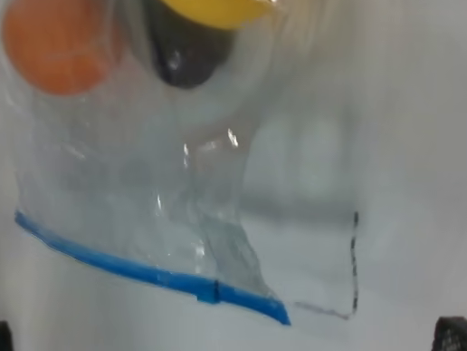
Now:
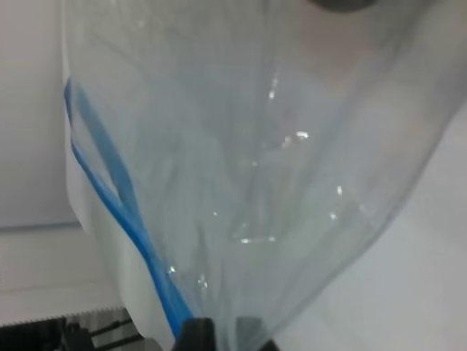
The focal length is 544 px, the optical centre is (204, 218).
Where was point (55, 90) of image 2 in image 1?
out of view
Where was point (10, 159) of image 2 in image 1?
out of view
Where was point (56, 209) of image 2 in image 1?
out of view
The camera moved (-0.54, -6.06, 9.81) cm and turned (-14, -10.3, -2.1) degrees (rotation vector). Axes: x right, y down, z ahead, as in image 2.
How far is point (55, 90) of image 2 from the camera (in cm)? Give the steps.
Match in image 1: out of view, so can't triangulate
Estimated depth ≈ 84.8 cm
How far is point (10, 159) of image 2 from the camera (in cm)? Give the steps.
Match in image 1: out of view, so can't triangulate
Estimated depth ≈ 89.8 cm
